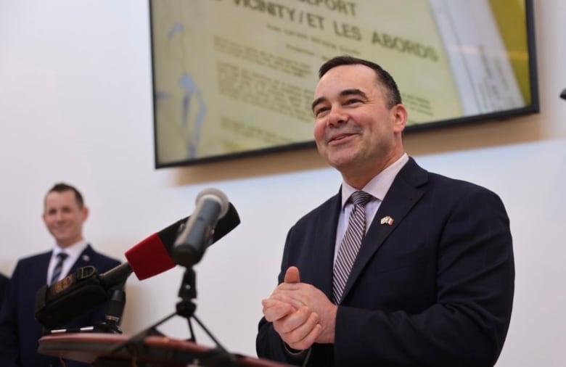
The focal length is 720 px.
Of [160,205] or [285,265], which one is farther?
[160,205]

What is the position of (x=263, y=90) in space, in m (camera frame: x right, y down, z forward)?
(-0.09, -0.43, 3.34)

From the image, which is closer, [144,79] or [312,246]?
[312,246]

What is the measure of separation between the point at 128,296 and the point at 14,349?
26.1 inches

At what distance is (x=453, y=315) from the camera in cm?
163

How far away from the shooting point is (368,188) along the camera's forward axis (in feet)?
6.61

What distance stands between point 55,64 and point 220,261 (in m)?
1.80

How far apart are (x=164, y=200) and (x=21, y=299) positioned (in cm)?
100

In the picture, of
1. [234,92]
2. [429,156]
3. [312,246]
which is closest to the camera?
[312,246]

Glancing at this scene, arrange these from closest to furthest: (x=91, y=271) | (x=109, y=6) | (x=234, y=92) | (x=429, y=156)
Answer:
(x=91, y=271)
(x=429, y=156)
(x=234, y=92)
(x=109, y=6)

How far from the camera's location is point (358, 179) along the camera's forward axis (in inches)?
80.2

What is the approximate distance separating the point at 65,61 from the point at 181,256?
137 inches

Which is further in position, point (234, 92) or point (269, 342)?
point (234, 92)

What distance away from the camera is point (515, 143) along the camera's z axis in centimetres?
253

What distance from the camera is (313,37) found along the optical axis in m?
3.15

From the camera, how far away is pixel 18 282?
4.00 m

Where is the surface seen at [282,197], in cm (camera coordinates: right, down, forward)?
(0, 6, 326)

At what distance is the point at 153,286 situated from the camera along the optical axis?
377 cm

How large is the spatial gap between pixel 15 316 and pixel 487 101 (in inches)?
110

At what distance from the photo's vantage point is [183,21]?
144 inches

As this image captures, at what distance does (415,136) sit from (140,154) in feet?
5.59

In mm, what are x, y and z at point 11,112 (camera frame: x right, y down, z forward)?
(-1739, -459, 4613)

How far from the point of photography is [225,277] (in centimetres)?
346
